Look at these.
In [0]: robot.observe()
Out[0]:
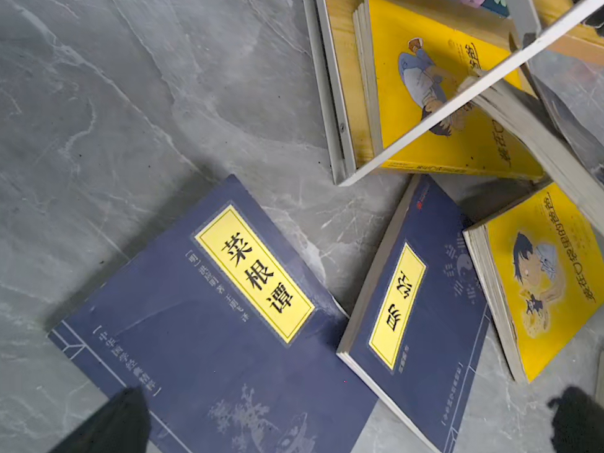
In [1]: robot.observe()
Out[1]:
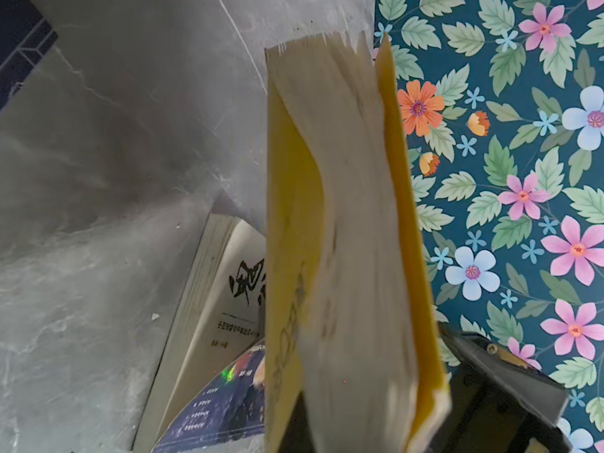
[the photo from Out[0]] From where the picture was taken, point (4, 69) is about 27.4 cm away.
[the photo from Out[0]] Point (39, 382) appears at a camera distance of 24.8 cm.
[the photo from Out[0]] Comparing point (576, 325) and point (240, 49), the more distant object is point (576, 325).
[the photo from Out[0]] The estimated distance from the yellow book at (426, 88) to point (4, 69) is 30.8 cm.
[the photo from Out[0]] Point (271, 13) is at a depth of 37.0 cm.
